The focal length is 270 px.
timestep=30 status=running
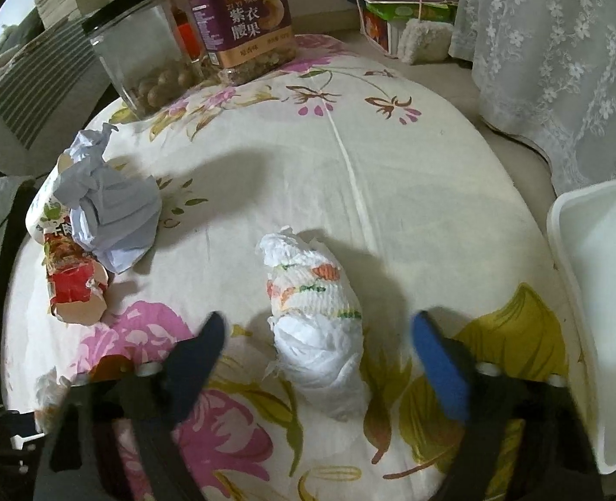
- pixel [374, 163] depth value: 6 inches.
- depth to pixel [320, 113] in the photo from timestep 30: 7 inches.
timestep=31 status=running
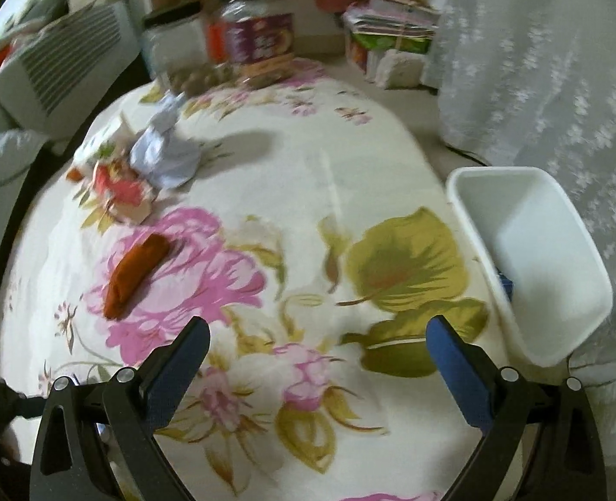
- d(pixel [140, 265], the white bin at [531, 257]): 20 inches.
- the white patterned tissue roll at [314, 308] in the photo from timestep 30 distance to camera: 4 inches.
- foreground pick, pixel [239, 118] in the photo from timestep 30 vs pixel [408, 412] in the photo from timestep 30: Pixel [408, 412] in the photo from timestep 30.
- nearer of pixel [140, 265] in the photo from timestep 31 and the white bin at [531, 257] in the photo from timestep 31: Pixel [140, 265] in the photo from timestep 31.
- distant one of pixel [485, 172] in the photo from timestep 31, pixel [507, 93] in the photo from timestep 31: Pixel [507, 93] in the photo from timestep 31.
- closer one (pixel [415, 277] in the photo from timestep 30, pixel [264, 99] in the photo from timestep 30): Pixel [415, 277] in the photo from timestep 30.
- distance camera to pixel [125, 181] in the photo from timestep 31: 8 inches.
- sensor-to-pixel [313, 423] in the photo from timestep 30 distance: 4 inches.
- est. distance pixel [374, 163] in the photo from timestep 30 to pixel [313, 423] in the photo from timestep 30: 6 inches.
